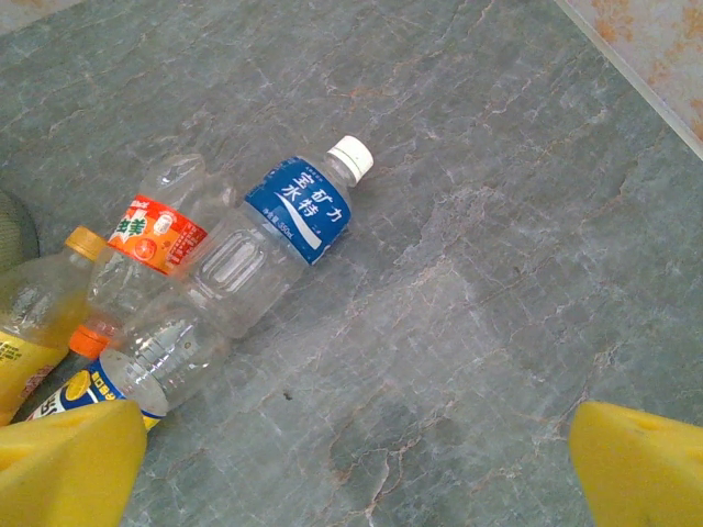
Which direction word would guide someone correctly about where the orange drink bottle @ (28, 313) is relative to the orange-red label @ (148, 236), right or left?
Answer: left
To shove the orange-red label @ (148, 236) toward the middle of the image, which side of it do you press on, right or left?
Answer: left
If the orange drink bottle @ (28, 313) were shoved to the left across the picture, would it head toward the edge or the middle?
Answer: the edge
